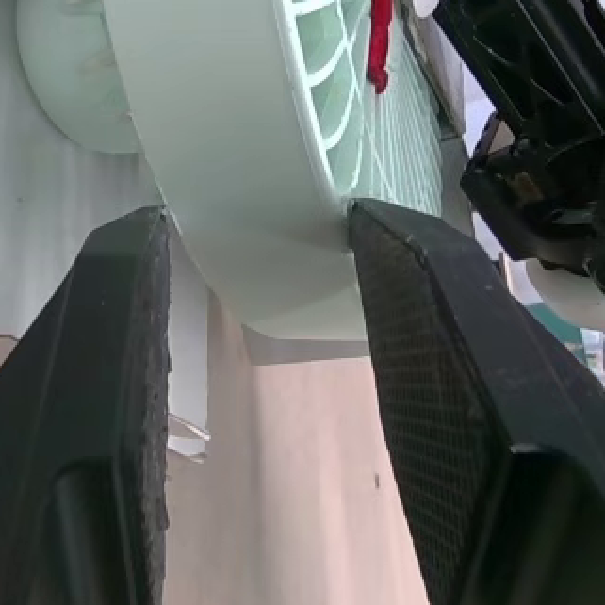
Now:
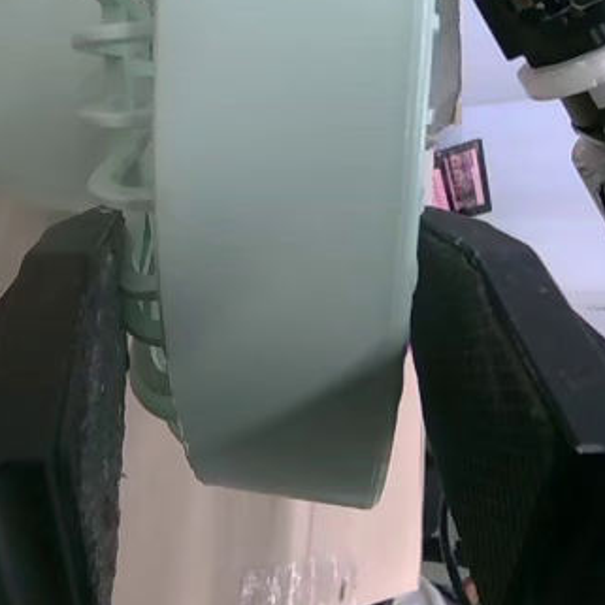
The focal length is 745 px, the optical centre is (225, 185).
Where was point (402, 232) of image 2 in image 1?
moved
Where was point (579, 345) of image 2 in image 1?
on the gripper
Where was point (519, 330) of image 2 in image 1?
on the gripper
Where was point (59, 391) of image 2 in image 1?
on the gripper
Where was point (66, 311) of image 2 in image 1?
on the gripper
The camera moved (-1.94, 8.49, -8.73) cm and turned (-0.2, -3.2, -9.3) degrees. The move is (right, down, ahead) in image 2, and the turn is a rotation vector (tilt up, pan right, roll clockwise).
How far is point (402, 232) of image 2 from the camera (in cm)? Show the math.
In image 1: it moved, so can't triangulate
Depth by eye ≈ 7.2 cm
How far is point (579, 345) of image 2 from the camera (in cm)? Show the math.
In image 1: it moves with the camera, so can't triangulate
Depth by eye ≈ 6.3 cm
